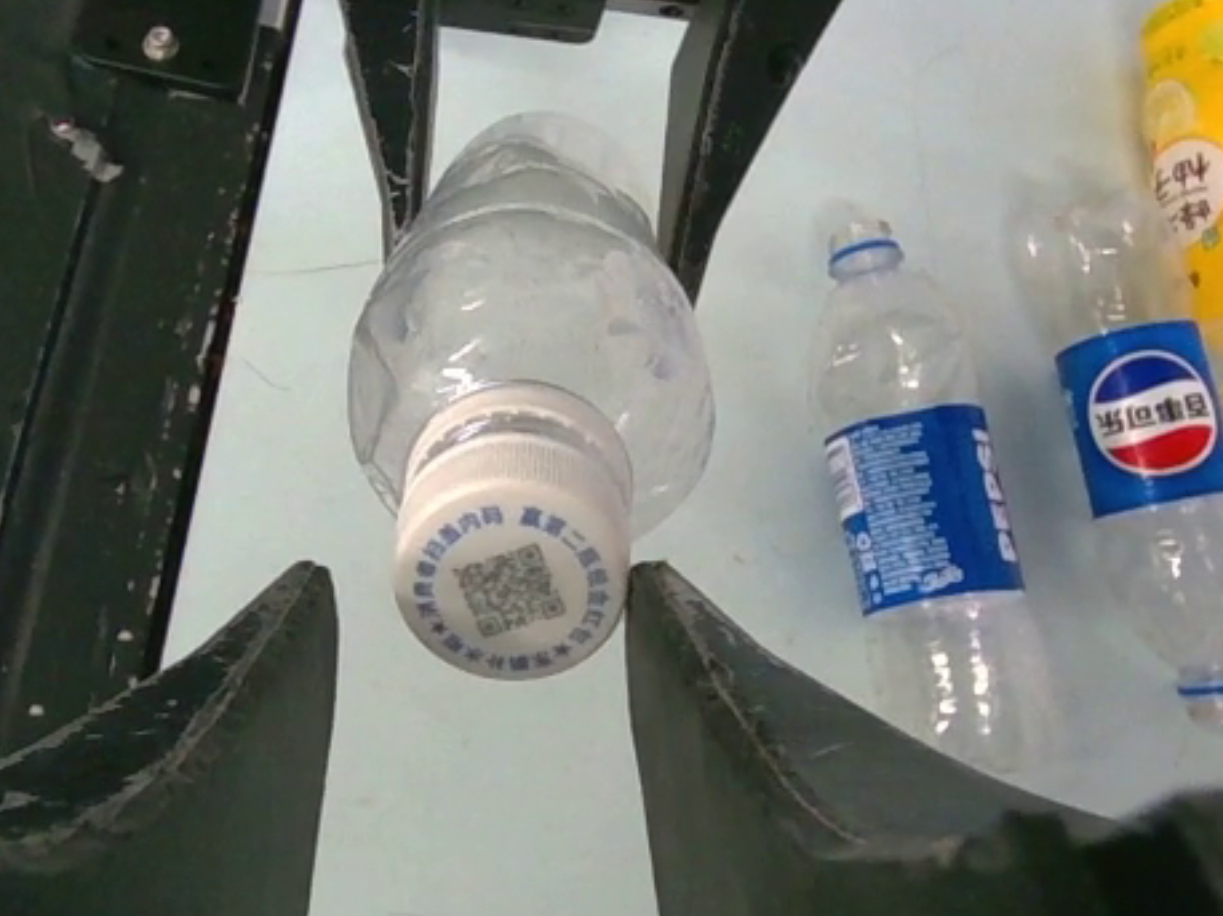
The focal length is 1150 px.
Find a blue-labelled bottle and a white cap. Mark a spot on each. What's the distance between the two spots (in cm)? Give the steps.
Blue-labelled bottle: pixel (917, 511), depth ≈ 44.2 cm
White cap: pixel (514, 567), depth ≈ 13.5 cm
Offset across the image ≈ 16.4 cm
Depth offset = 44.2 − 13.5 = 30.7 cm
Distance = √(offset across the image² + depth offset²) = √(16.4² + 30.7²) = 34.8 cm
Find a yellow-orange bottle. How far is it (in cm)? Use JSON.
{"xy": [1221, 126], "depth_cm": 52.7}
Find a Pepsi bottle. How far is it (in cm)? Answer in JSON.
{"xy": [1152, 436], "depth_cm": 47.8}
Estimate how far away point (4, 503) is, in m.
0.42
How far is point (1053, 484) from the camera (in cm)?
51.5
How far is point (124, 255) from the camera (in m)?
0.46
